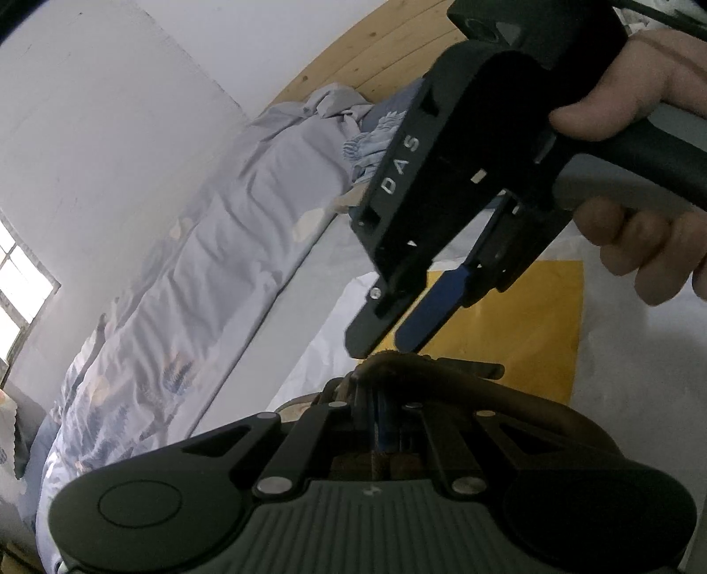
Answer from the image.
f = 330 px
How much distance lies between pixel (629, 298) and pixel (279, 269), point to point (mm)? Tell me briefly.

601 mm or so.

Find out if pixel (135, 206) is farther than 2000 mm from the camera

no

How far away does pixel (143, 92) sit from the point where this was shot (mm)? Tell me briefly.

Depth: 942 mm.

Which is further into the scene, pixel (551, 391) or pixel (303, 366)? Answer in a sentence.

The farther one is pixel (303, 366).

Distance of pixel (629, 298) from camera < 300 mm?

yes

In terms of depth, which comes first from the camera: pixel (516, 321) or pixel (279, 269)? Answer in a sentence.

Pixel (516, 321) is the nearer one.

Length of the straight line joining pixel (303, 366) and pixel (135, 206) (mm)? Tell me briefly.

Around 1125 mm.

